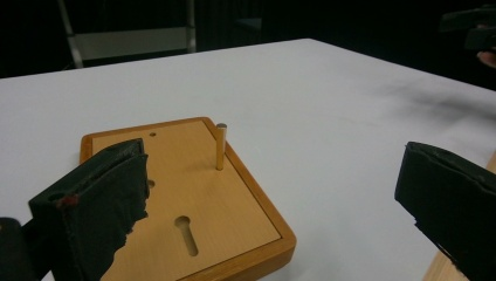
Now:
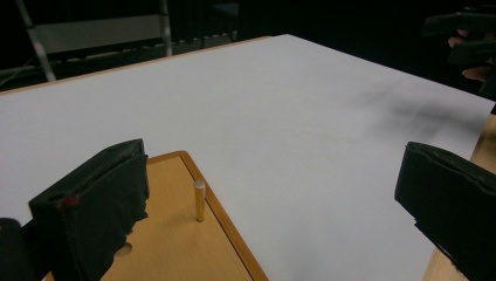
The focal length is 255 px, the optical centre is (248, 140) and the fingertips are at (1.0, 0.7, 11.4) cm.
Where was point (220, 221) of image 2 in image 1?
[238, 171]
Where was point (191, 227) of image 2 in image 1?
[210, 174]
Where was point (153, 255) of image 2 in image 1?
[174, 192]
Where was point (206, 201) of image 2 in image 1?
[226, 155]
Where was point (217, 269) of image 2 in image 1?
[234, 208]
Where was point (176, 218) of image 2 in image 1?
[196, 166]
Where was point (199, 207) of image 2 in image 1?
[219, 158]
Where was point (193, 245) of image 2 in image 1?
[212, 187]
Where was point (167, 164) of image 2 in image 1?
[191, 126]
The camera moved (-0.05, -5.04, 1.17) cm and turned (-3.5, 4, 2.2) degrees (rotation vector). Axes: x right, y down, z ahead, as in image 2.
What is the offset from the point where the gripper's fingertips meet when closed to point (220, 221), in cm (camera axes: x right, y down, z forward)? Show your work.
Match in image 1: (238, 171)
Lens distortion: small
Corrected for the turn = (238, 171) rotated by (3.5, -4, -2.2) degrees = (221, 156)
Parallax in y = 156 - 221 = -65 px
Pixels from centre = 156 - 140 = 16 px
Depth = (focal length × move down - pixels from centre × move ahead) / parallax = (255 × (-5.04) - 16 × 1.17) / (-65) = (-1285.2 - 18.72) / (-65) = -1303.92 / (-65) = 20.1 cm
Right of the camera = (x - centre x) × depth / focal length = (220 - 248) × 20.1 / 255 = -2.2 cm
Down from the camera = (y - centre y) × depth / focal length = (221 - 140) × 20.1 / 255 = 6.4 cm
From the fingertips = (right, down, depth) - fingertips = (-2.2, 6.4, 20.1) - (1.0, 0.7, 11.4) = (-3.2, 5.7, 8.7) cm
Would the fingertips close on that exact spot? no
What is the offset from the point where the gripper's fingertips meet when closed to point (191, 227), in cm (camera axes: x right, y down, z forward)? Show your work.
Match in image 1: (210, 174)
Lens distortion: small
Corrected for the turn = (210, 174) rotated by (3.5, -4, -2.2) degrees = (193, 160)
Parallax in y = 160 - 227 = -67 px
Pixels from centre = 160 - 140 = 20 px
Depth = (focal length × move down - pixels from centre × move ahead) / parallax = (255 × (-5.04) - 20 × 1.17) / (-67) = (-1285.2 - 23.4) / (-67) = -1308.6 / (-67) = 19.5 cm
Right of the camera = (x - centre x) × depth / focal length = (191 - 248) × 19.5 / 255 = -4.4 cm
Down from the camera = (y - centre y) × depth / focal length = (227 - 140) × 19.5 / 255 = 6.7 cm
From the fingertips = (right, down, depth) - fingertips = (-4.4, 6.7, 19.5) - (1.0, 0.7, 11.4) = (-5.4, 6.0, 8.1) cm
Would the fingertips close on that exact spot? no
